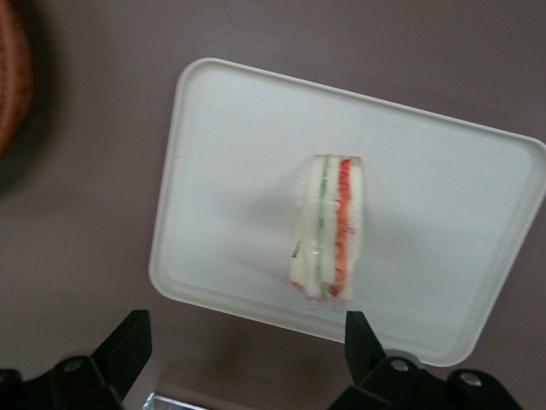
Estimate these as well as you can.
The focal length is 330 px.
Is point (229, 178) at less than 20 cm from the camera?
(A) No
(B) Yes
(A) No

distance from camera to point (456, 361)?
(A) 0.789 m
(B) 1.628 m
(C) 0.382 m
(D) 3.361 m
(C) 0.382 m

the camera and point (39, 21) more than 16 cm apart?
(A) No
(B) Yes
(B) Yes

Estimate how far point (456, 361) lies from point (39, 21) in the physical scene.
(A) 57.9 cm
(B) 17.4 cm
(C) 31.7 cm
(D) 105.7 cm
(A) 57.9 cm

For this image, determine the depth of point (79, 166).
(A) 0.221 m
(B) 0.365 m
(B) 0.365 m

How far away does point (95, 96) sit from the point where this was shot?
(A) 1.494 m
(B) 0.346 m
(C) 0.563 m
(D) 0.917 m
(B) 0.346 m

